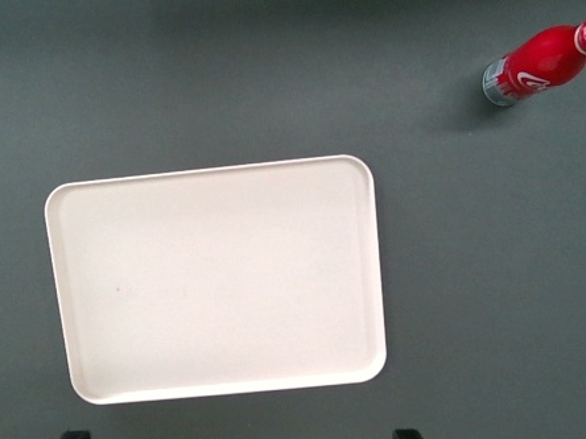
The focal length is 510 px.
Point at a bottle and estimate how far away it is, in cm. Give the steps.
Location: (545, 62)
Edges: (541, 33), (567, 80)
Size in pixels = √((567 − 541)² + (80 − 33)²) = 54 px
Actual size ≈ 4.7 cm
Distance = focal length × actual size ÷ size in pixels = 510 × 4.7 ÷ 54 = 44.4 cm
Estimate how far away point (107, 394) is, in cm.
61.2
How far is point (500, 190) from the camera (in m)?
0.577
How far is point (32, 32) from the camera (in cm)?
55.9
